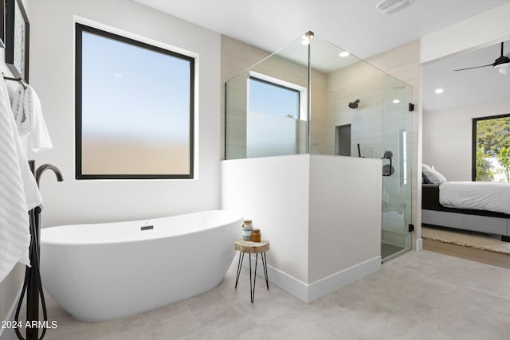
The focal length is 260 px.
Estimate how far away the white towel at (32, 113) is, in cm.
149.0
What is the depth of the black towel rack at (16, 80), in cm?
144.2
